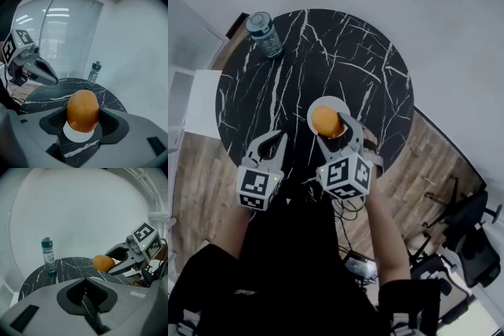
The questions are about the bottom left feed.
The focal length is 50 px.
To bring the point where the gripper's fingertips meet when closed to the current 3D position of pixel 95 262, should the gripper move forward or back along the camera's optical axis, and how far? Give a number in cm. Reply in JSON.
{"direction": "forward", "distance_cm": 6.1}

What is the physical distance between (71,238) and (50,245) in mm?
367

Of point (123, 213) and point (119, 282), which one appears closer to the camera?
point (119, 282)

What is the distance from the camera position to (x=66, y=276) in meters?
0.332

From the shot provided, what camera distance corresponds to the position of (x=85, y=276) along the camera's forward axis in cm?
35.0

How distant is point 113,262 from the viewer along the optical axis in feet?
0.522

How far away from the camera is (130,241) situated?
11.7cm

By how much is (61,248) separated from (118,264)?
2.104ft

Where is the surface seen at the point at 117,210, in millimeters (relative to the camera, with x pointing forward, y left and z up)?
(540, -510, 650)

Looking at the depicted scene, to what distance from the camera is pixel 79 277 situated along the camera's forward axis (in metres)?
0.332

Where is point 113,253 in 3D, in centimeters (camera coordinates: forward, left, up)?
(19.2, -12.3, -0.8)

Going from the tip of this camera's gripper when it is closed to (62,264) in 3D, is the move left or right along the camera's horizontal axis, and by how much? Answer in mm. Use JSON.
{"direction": "left", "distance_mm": 230}

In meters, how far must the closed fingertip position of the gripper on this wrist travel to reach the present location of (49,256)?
0.288

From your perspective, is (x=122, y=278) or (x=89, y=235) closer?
(x=122, y=278)

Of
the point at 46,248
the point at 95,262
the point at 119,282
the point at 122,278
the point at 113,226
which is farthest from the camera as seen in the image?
the point at 113,226

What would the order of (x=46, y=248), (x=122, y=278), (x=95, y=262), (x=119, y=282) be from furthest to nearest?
(x=122, y=278)
(x=119, y=282)
(x=46, y=248)
(x=95, y=262)

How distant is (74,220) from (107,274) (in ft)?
2.269

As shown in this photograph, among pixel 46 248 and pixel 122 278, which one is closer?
pixel 46 248

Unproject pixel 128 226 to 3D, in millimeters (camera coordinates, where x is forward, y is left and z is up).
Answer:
(633, -780, 448)

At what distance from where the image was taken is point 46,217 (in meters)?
0.467

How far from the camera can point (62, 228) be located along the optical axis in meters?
0.556

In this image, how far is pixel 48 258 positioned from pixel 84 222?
555 mm

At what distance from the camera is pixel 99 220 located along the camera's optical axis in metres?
0.574

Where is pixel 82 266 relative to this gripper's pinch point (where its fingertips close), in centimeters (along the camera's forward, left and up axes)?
(36.4, 2.7, -8.6)

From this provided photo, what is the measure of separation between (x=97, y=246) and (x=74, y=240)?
1.029ft

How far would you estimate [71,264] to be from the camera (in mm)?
486

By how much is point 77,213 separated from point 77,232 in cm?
24.9
